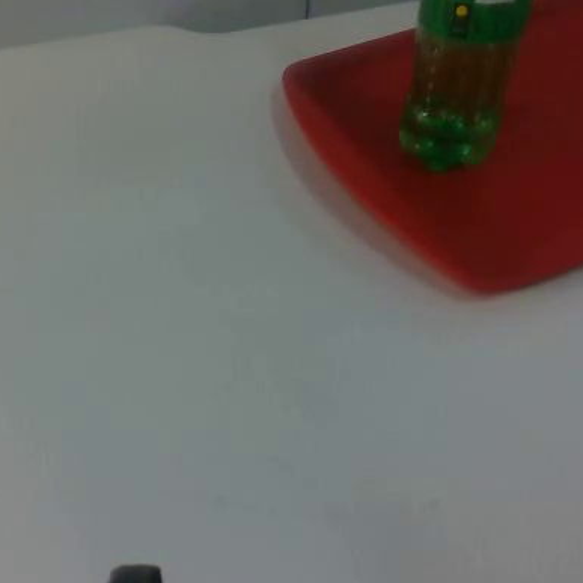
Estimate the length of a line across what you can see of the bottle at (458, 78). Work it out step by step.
Physical size ≈ 5.5 cm
Endpoints: (414, 71), (504, 86)
Apparent size = √((504 − 414)² + (86 − 71)²) = 91 px
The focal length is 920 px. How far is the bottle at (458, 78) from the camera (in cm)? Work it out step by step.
Depth = focal length × physical size / apparent size = 920 × 5.5 / 91 = 55.6 cm
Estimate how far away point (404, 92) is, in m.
0.676
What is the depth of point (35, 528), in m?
0.448
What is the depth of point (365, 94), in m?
0.675
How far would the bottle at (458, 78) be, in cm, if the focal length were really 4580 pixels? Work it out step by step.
Depth = focal length × physical size / apparent size = 4580 × 5.5 / 91 = 276.8 cm
